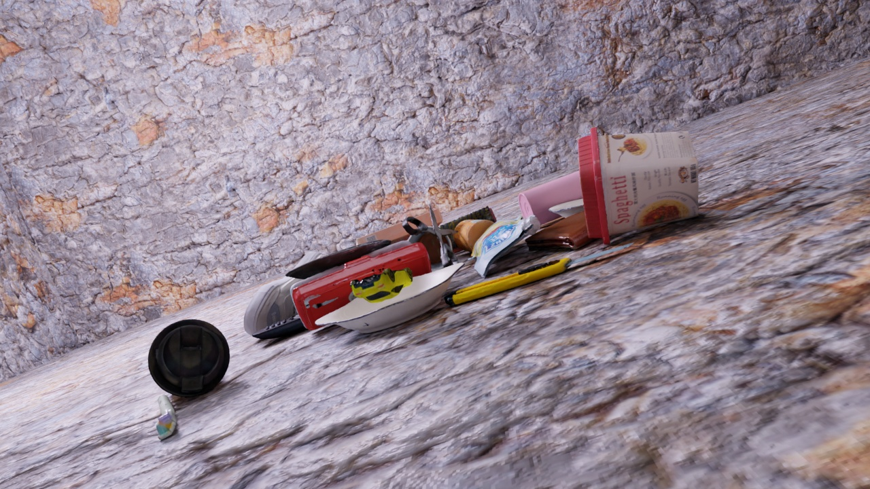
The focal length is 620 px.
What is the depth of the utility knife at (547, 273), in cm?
69.3
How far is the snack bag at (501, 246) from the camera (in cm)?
90.3
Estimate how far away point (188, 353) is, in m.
0.74
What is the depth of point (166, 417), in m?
0.68
